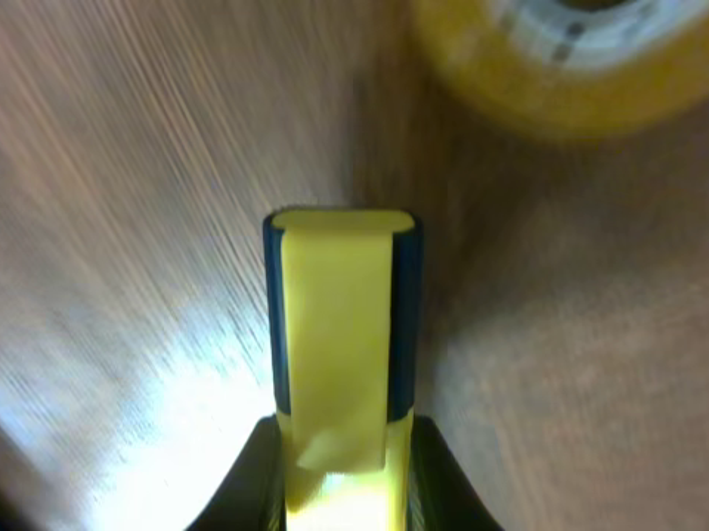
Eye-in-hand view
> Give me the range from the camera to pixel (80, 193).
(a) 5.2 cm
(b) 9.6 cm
b
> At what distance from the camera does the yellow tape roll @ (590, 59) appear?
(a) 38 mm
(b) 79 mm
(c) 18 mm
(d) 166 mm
b
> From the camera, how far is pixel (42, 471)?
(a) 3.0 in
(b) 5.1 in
b
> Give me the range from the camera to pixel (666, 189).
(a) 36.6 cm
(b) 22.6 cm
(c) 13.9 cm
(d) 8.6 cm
d
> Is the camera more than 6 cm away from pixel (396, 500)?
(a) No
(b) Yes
b
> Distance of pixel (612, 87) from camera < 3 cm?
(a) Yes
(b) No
b
